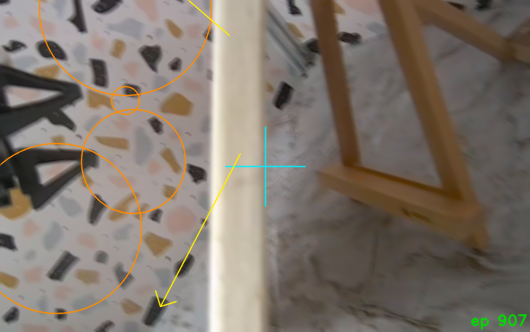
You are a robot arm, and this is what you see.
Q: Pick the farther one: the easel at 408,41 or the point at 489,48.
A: The point at 489,48.
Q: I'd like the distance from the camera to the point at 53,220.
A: Around 24.7 inches.
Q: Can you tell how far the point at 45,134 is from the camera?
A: Around 24.2 inches.
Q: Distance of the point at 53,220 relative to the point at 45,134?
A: Around 5.4 inches.
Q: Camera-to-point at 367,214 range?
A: Around 17.9 inches.
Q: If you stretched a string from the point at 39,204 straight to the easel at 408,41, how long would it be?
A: Around 14.5 inches.
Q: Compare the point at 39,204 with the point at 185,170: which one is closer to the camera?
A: The point at 39,204.
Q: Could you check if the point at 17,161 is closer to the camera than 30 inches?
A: Yes.
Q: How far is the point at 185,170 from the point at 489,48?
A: Around 20.5 inches.
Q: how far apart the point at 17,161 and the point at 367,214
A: Around 15.2 inches.
